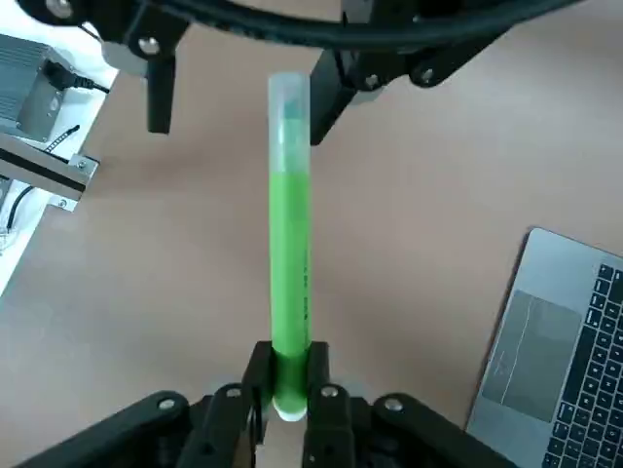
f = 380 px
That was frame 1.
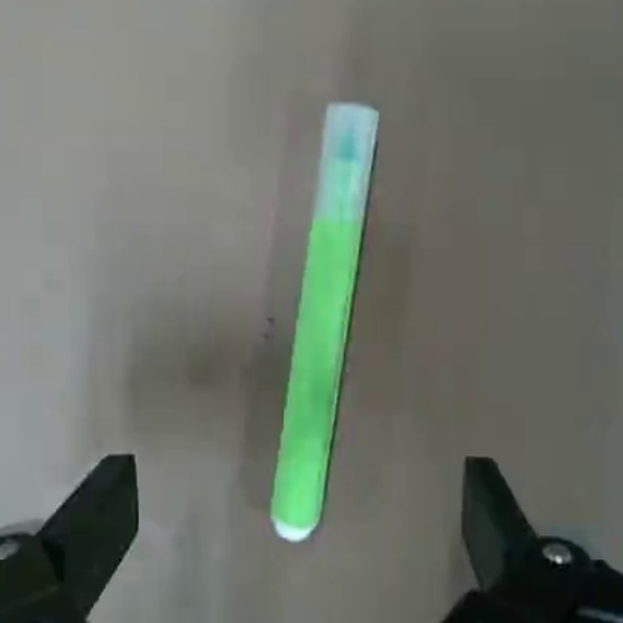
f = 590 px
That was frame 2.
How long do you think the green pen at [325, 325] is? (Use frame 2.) approx. 13 centimetres
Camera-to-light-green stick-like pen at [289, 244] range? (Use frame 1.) approx. 14 centimetres
